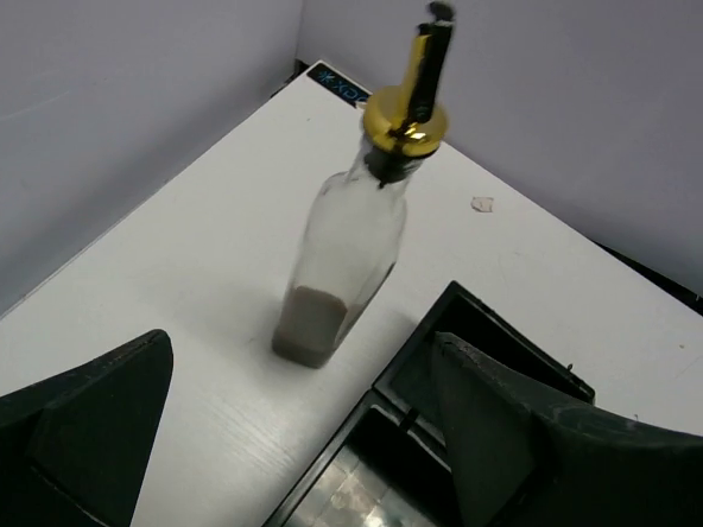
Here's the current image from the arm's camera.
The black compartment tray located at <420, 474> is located 24.1 cm from the end effector's fingertips.
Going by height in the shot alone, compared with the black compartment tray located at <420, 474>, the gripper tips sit higher.
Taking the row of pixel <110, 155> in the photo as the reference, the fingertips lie below it.
